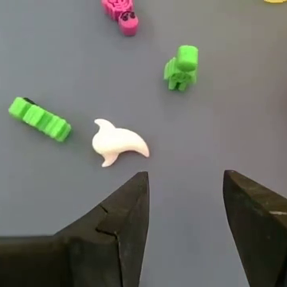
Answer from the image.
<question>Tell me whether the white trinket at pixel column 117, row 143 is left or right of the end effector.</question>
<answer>The white trinket at pixel column 117, row 143? left.</answer>
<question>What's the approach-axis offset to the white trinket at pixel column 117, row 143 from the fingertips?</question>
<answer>4 cm from the fingertips.</answer>
